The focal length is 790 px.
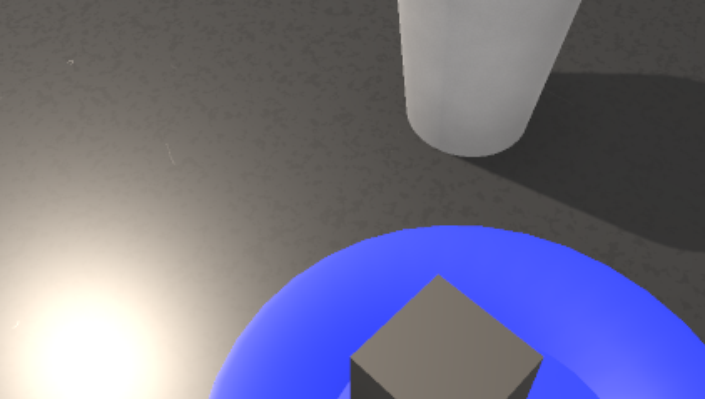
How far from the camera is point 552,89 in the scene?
14.64 inches

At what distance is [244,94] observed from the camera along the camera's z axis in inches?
14.54

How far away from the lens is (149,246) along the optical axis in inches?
12.49

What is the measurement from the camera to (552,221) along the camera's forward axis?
326 mm

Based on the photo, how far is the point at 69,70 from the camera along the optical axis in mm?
379

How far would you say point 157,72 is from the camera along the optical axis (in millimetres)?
378

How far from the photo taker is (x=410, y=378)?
0.237 m
